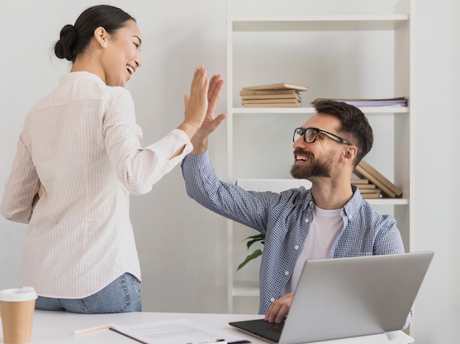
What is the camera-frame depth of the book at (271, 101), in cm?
275.8
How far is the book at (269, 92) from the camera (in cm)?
277.3
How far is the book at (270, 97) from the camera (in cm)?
275.8
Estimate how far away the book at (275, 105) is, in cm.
275.2
